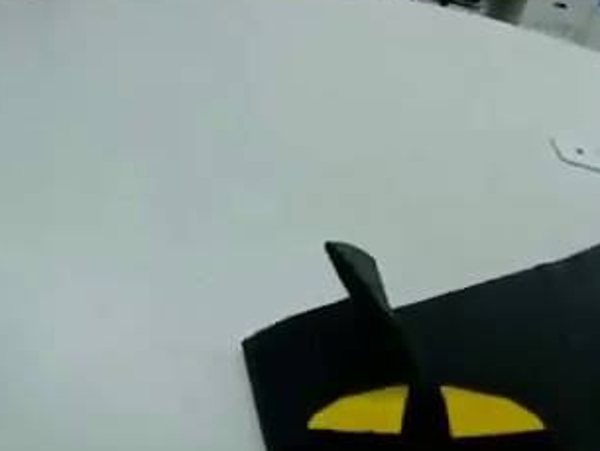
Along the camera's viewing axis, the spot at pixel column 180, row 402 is 197mm out.
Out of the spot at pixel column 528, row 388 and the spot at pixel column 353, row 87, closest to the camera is the spot at pixel column 528, row 388.
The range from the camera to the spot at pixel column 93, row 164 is 345mm.
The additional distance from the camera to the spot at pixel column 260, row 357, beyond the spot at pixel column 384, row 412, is 123mm.
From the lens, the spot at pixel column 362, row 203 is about 312mm away.
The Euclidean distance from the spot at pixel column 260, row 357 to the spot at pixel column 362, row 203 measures 148mm.
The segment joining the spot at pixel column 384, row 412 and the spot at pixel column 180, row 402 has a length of 143mm.
